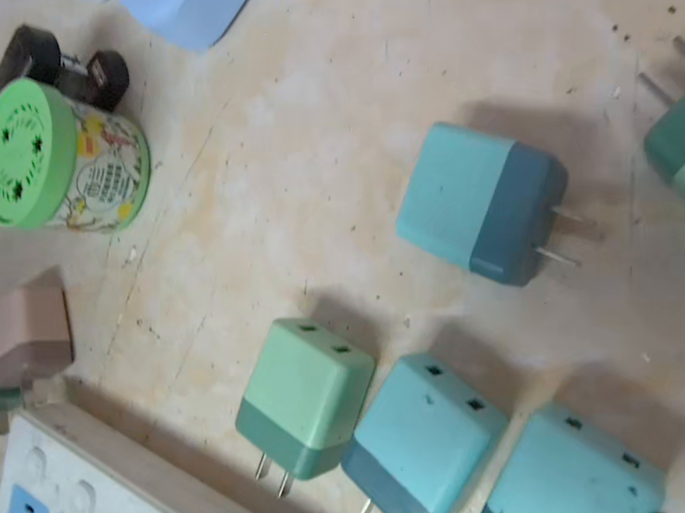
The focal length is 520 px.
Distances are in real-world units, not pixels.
The vector from the spot at pixel (342, 370) to the spot at pixel (383, 41) has a length of 0.127 metres.
Seen from the camera, the spot at pixel (232, 492) lies at a depth of 0.246 metres.
Depth comparison of the spot at pixel (487, 56) and the spot at pixel (538, 174): the farther is the spot at pixel (487, 56).
The distance from the camera to the blue plug near (572, 512) is 0.138 metres.
When the spot at pixel (93, 272) and the spot at pixel (496, 274) are compared by distance to the camera, the closer is the spot at pixel (496, 274).
The 3D distance between the blue plug near (572, 512) and the spot at pixel (232, 492) comes to 0.160 metres.
The vector from the spot at pixel (538, 174) to the spot at pixel (487, 56) has a length of 0.062 metres.
